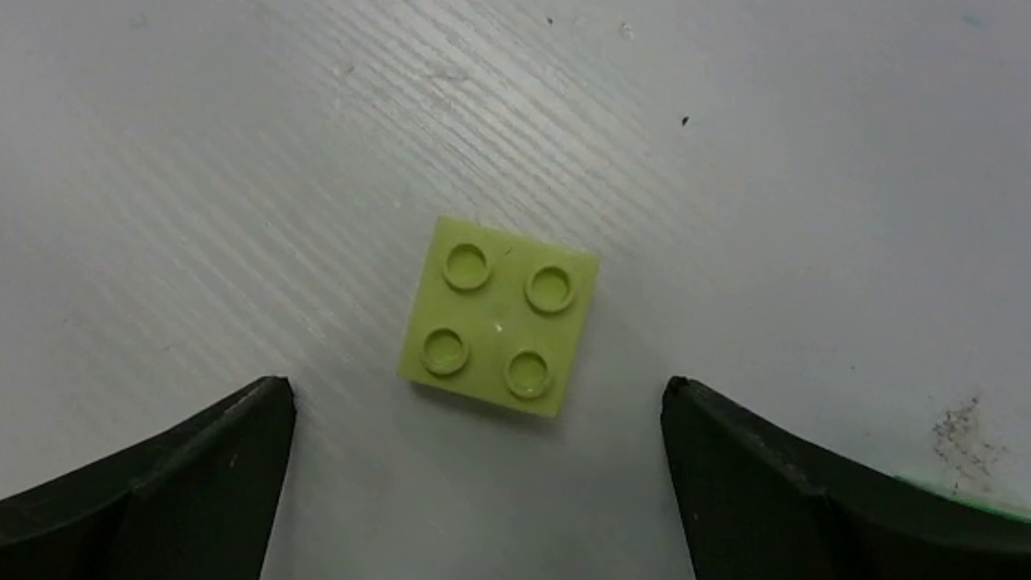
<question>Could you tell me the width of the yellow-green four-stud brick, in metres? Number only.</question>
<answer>0.031</answer>
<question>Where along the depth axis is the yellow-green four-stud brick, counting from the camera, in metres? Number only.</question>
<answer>0.133</answer>
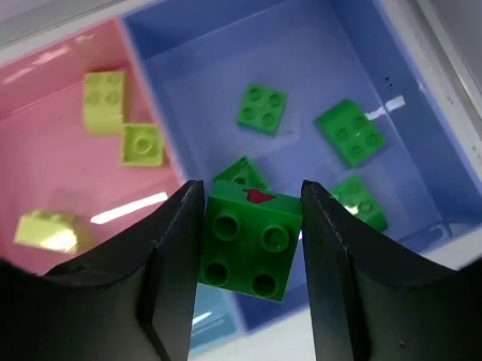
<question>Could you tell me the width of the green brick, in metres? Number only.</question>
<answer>0.029</answer>
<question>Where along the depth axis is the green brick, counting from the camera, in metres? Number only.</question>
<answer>0.131</answer>
